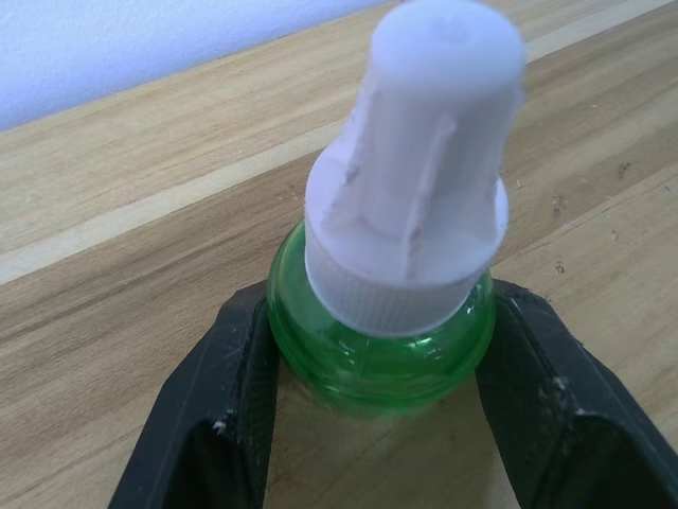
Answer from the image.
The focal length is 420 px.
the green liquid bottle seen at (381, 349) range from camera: 0.065 m.
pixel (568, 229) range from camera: 0.119 m.
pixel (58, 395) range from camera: 0.093 m.
